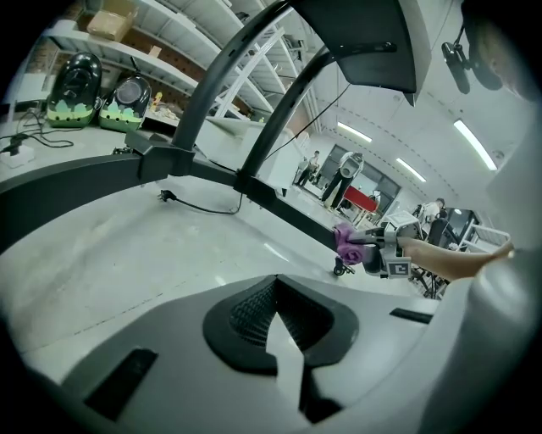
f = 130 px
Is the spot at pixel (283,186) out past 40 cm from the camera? Yes
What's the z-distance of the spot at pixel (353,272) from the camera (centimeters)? 37.6 cm
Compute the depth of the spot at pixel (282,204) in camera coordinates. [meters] 0.382 m
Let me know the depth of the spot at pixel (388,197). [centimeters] 438.4 cm
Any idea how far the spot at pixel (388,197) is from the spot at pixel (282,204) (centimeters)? 639.4 cm
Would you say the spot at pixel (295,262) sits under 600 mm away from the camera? Yes
